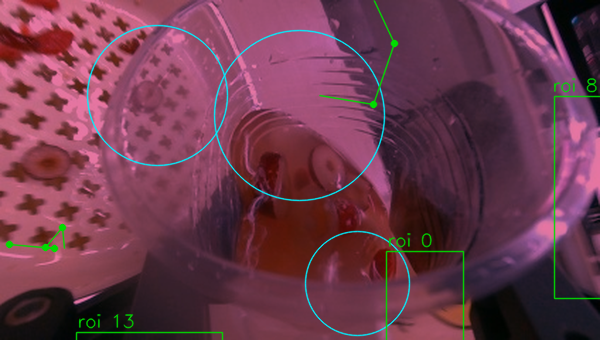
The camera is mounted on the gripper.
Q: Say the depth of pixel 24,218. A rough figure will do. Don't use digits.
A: eight inches
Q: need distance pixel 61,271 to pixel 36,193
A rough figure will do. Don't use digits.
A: two inches
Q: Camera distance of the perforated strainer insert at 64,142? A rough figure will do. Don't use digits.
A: nine inches
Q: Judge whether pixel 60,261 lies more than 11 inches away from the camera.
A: nope
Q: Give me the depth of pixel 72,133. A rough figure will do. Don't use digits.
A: nine inches
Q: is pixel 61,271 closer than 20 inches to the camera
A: yep
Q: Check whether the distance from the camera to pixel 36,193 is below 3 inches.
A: nope
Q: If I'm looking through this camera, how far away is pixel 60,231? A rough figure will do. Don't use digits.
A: eight inches
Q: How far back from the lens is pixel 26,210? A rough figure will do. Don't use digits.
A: eight inches
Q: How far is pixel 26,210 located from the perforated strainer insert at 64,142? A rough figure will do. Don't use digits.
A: two inches
